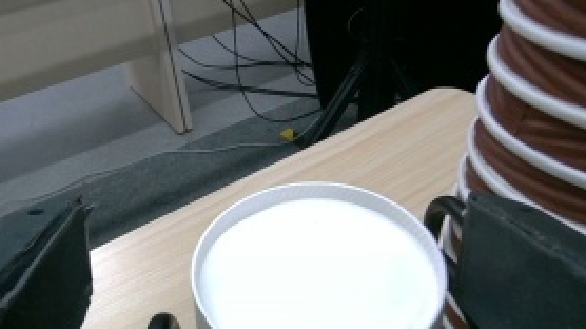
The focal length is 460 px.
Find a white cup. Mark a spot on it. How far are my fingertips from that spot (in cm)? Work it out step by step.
Where the fingertips would meet: pixel (276, 214), depth ≈ 11.4 cm
White cup: pixel (321, 268), depth ≈ 10.7 cm
Forward = object depth − fingertip depth = 10.7 − 11.4 = -0.7 cm
Right of the fingertips ≈ 1.0 cm
Down from the fingertips ≈ 1.2 cm
Distance = √(forward² + right² + down²) = √((-0.7)² + 1.0² + 1.2²) = 1.7 cm
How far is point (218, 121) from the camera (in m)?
1.71
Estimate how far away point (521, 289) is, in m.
0.08
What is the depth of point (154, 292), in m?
0.30
